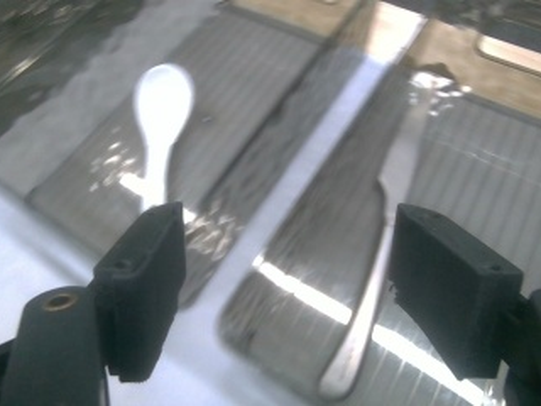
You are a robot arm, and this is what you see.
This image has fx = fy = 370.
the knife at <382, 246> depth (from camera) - 235 mm.
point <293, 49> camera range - 316 mm.
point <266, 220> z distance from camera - 245 mm.
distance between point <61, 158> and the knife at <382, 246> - 237 mm.
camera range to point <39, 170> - 256 mm.
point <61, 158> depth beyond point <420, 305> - 180 mm.
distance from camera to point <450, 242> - 79 mm.
